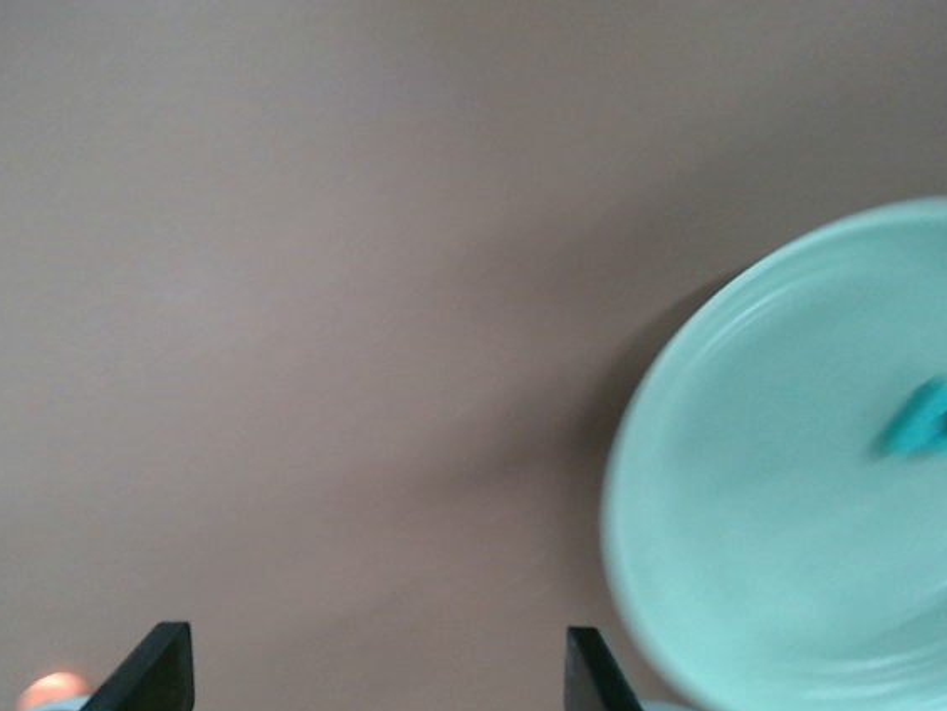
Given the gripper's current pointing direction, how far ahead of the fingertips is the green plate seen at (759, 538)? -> ~3.5 inches
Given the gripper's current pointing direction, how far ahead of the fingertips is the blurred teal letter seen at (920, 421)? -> ~2.9 inches
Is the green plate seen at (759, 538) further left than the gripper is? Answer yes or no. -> no
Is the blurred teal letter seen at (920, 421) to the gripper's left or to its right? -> right
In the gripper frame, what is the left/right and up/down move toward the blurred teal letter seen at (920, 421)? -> right 7.5 inches, up 1.8 inches
